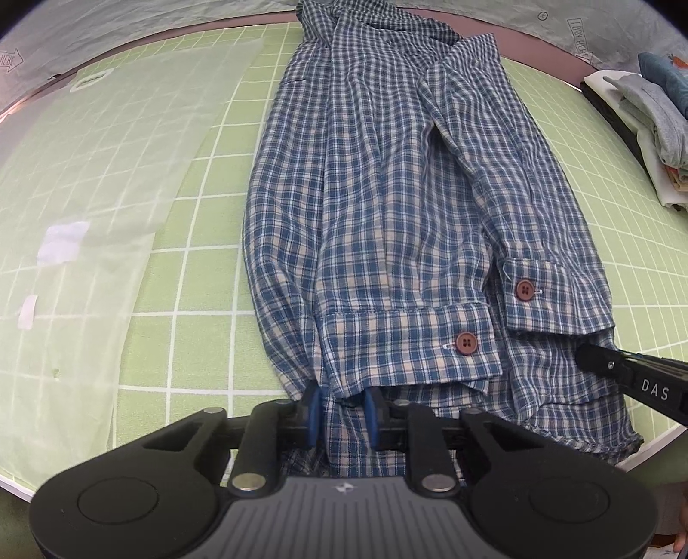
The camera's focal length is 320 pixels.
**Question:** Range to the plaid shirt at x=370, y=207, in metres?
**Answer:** It's about 0.182 metres away.

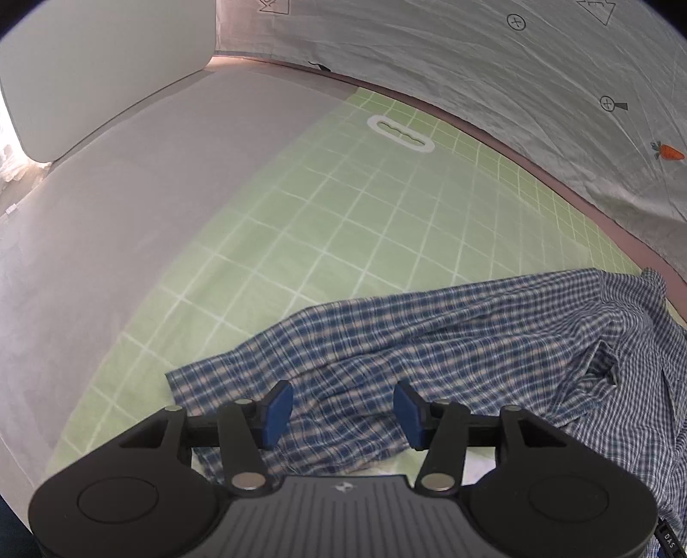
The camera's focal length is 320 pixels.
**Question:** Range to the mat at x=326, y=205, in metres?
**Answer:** It's about 0.288 metres away.

